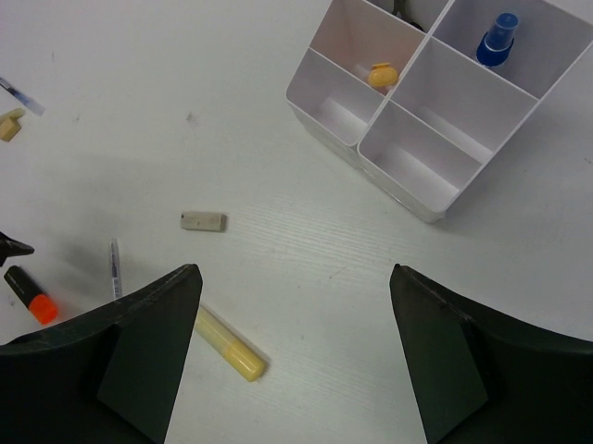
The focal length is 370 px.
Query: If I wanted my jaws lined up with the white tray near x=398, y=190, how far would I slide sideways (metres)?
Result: 0.093m right.
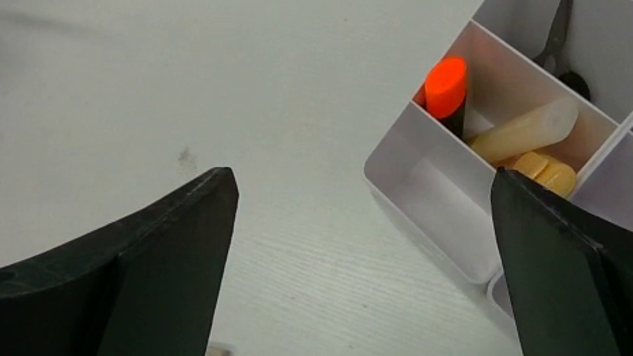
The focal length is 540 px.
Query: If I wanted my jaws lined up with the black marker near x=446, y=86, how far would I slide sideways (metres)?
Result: 0.044m right.
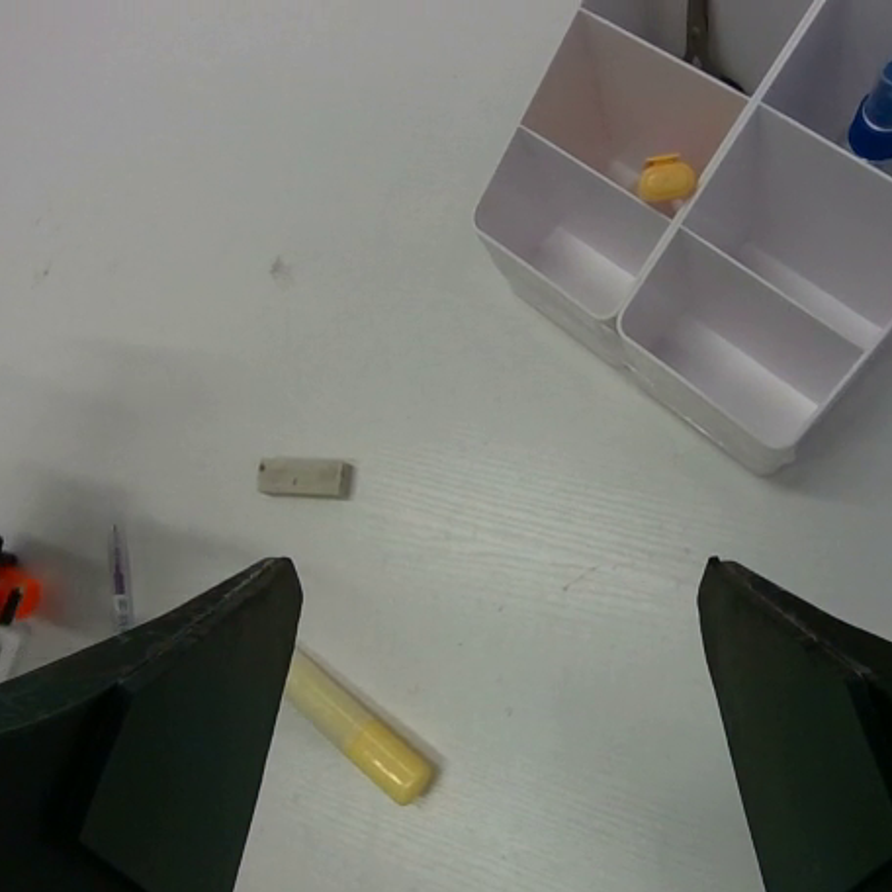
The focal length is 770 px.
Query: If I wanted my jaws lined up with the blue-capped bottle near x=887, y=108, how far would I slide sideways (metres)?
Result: 0.144m right.
